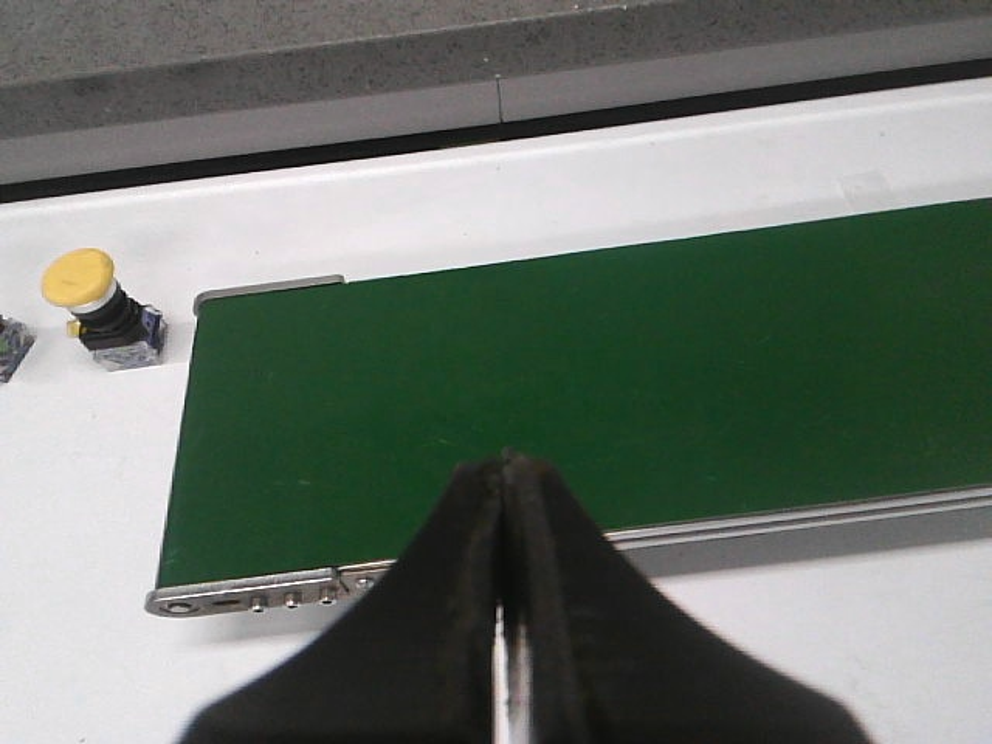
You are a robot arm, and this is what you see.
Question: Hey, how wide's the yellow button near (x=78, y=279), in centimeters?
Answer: 3.6 cm

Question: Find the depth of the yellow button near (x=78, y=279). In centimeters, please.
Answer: 40.4 cm

